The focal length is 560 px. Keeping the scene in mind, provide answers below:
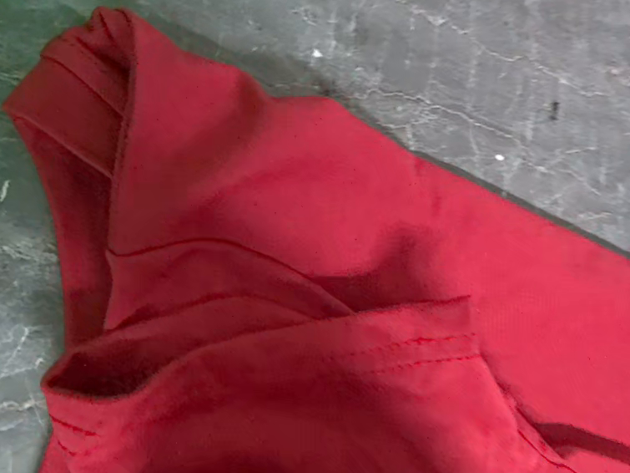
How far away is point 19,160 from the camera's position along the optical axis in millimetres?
163

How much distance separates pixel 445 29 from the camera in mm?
222

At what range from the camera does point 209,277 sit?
170 millimetres

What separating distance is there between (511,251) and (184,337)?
13.3 cm

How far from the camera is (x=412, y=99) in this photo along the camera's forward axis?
0.705 feet

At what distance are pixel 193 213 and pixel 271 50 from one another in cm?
6.3

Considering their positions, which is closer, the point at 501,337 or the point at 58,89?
the point at 58,89

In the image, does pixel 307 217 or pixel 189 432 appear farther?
pixel 307 217

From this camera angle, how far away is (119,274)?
15.7cm

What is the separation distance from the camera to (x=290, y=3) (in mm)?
198

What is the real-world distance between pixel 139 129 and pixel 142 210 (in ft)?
0.067

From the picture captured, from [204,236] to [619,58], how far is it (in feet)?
0.707

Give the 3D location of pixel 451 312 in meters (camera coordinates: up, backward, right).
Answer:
(-0.023, -0.181, 0.045)

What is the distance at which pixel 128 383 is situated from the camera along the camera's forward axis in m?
0.157

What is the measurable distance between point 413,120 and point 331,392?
100mm

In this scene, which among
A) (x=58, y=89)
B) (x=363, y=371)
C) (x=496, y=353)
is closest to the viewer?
(x=58, y=89)

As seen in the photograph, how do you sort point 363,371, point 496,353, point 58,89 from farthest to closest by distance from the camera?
point 496,353
point 363,371
point 58,89

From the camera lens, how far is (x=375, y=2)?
21.1 centimetres

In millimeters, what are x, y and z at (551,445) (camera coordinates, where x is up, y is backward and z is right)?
(-80, -222, 98)

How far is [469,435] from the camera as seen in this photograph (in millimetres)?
192

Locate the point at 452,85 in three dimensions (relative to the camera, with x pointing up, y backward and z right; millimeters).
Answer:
(56, -222, 56)

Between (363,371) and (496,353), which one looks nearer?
(363,371)
